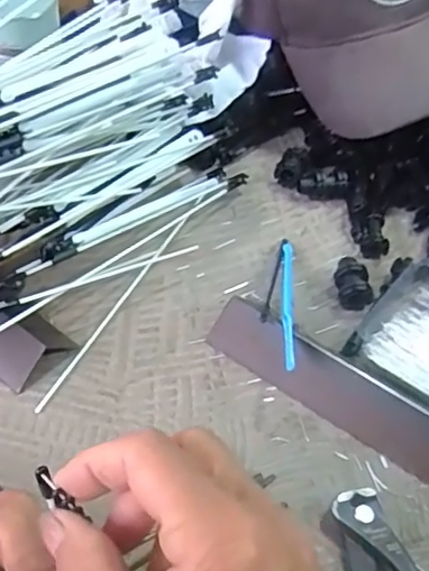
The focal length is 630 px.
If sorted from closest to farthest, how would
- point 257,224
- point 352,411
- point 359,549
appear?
1. point 359,549
2. point 352,411
3. point 257,224

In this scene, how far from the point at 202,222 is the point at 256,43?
0.608 feet

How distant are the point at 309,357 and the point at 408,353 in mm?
73

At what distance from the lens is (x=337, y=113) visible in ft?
1.713

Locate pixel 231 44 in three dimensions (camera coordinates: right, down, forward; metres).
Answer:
(0.014, -0.210, 0.583)

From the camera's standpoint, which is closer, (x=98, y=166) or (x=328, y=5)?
(x=98, y=166)

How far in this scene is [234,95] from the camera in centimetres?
55.5

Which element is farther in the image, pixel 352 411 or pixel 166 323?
pixel 166 323

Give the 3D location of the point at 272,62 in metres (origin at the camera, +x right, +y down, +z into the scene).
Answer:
(0.049, -0.192, 0.576)

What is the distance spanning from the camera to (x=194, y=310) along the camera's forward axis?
1.433 ft

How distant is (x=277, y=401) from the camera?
1.289 ft

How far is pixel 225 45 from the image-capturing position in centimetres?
58.1

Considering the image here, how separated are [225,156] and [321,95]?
0.091 m

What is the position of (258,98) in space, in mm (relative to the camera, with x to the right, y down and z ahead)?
(37, -162, 575)

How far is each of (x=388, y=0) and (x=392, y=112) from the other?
0.085m

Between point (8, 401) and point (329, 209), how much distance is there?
301 mm

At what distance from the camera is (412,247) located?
51.0 cm

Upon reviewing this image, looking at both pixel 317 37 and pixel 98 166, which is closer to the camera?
pixel 98 166

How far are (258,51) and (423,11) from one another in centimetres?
13.4

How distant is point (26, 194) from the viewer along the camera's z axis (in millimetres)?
381

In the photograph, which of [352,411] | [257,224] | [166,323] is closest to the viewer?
[352,411]

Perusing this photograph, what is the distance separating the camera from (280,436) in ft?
1.233

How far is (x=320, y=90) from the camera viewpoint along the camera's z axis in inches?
21.37
